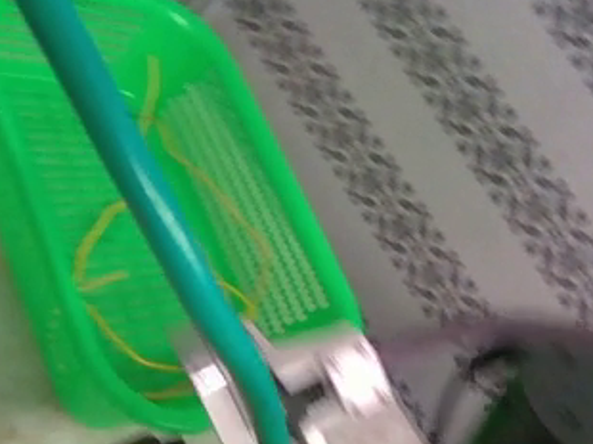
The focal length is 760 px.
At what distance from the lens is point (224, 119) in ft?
2.220

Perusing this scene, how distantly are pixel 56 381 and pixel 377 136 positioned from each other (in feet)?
1.460

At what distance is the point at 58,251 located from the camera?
43.7 cm

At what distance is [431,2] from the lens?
74.6cm

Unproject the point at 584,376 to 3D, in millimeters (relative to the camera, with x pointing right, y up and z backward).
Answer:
(92, -49, -239)

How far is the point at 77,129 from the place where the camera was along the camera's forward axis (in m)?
0.642

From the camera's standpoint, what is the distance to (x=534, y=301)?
73.9 cm

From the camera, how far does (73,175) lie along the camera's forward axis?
61.1 cm

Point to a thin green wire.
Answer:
[119,148]

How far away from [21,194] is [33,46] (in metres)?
0.218

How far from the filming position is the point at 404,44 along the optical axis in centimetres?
76.9

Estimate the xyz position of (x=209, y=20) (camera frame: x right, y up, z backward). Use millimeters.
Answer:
(-103, 237, -894)

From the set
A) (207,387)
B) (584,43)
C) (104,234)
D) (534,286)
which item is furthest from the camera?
(534,286)

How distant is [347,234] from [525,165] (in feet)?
0.695

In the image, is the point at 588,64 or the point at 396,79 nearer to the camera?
the point at 588,64

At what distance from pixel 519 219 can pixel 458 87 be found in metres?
0.142

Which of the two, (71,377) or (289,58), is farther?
(289,58)

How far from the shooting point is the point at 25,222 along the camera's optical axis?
18.86 inches
